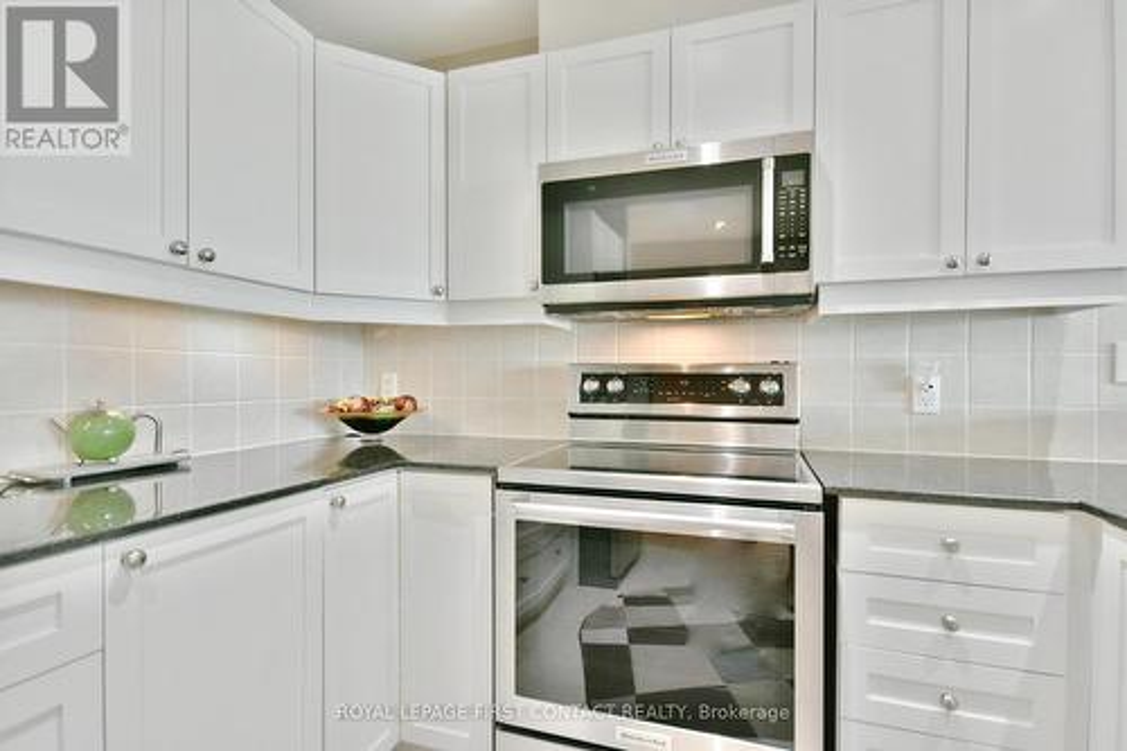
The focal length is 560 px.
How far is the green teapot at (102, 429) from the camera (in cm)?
131.8
